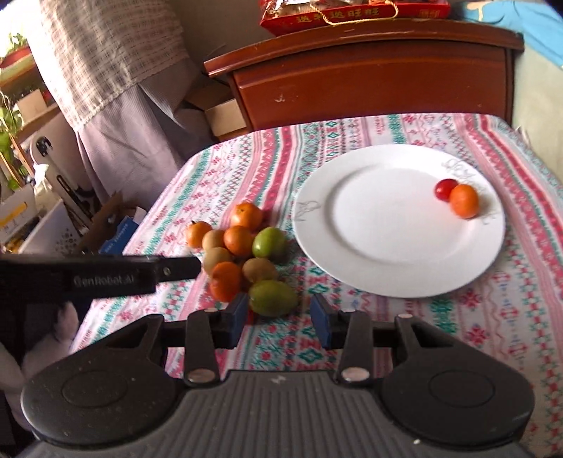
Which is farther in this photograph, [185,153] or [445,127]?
[185,153]

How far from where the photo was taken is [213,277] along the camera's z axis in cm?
20.8

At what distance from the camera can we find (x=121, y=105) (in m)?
0.45

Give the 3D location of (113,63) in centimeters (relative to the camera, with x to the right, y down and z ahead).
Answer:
(-35.1, -37.0, 38.5)

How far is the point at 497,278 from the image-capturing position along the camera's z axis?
148 millimetres

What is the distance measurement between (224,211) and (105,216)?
1.344 feet

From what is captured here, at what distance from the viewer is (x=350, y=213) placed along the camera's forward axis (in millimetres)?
242

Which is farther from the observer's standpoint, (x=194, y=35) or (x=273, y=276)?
(x=194, y=35)

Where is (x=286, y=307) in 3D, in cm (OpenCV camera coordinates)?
(0.6, 5.0, 18.4)

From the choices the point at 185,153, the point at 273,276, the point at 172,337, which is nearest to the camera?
the point at 172,337

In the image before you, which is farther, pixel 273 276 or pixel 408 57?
pixel 408 57

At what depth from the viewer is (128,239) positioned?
51.9cm

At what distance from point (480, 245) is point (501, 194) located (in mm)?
95

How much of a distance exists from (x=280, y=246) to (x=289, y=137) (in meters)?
0.22

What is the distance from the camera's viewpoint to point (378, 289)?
0.17 meters

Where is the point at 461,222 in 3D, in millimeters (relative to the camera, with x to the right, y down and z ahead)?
(164, -14, 192)

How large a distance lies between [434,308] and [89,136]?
71.9 cm

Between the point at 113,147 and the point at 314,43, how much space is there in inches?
19.52

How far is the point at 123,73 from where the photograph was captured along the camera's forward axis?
0.41 m

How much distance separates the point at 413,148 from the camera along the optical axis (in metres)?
0.27

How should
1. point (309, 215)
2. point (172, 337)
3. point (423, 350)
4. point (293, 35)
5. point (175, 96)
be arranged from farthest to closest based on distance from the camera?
point (175, 96) → point (293, 35) → point (309, 215) → point (172, 337) → point (423, 350)

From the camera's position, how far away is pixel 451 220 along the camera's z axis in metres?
0.20

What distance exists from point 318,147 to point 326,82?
10.0 cm
